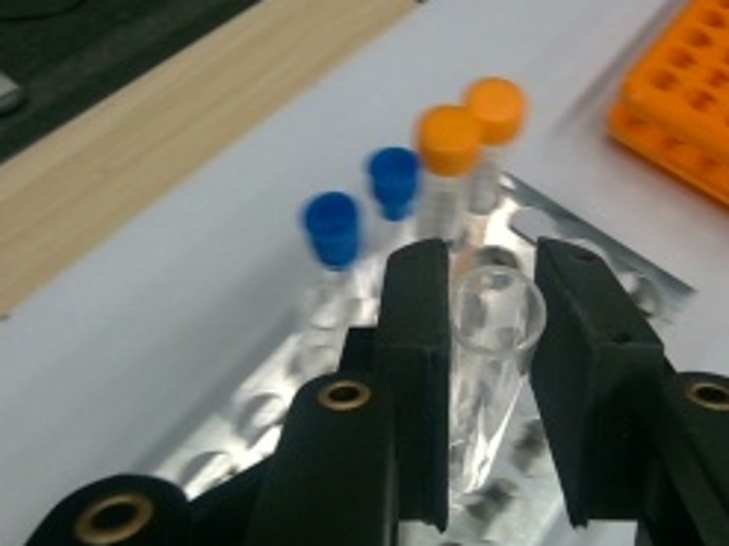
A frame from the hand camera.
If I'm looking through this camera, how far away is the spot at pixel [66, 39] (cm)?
That's 137.2 centimetres.
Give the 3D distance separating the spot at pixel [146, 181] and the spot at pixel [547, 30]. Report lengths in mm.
It's about 266 millimetres.
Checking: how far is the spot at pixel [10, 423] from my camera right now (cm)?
Roughly 27.8 centimetres from the viewpoint.
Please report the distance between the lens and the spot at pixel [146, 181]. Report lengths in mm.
Approximately 368 millimetres.
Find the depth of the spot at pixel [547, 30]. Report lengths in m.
0.404 metres from the camera.
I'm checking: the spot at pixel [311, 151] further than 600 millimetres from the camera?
no
